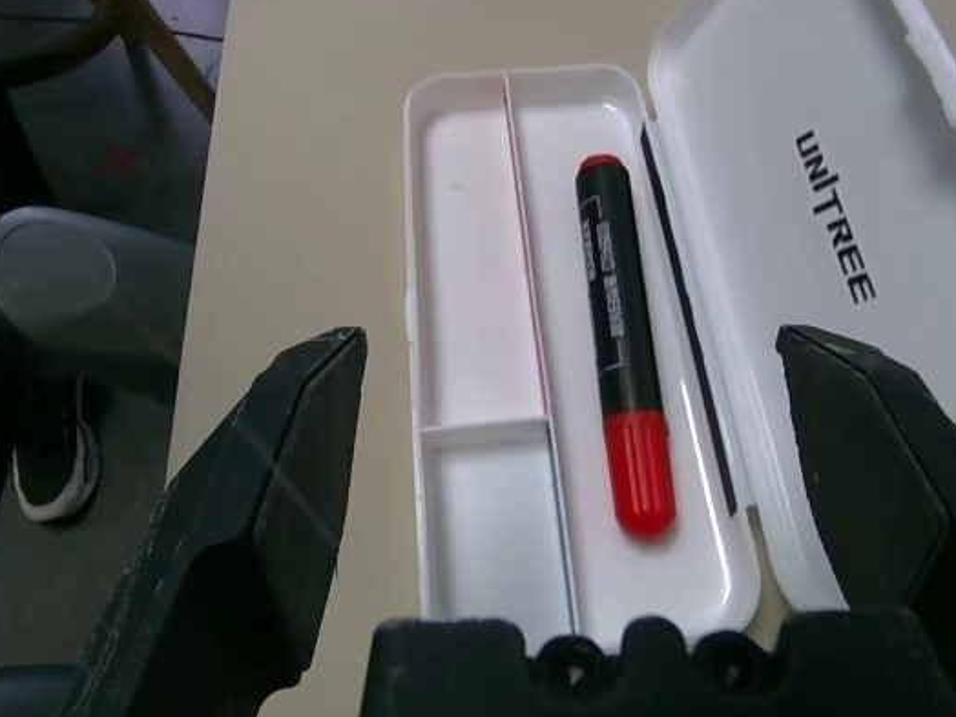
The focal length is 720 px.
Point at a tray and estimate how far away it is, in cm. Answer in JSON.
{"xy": [464, 241], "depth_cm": 24.2}
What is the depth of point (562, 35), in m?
0.292
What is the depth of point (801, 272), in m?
0.193
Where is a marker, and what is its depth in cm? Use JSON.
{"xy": [621, 351], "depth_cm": 20.9}
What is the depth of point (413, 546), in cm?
19.7
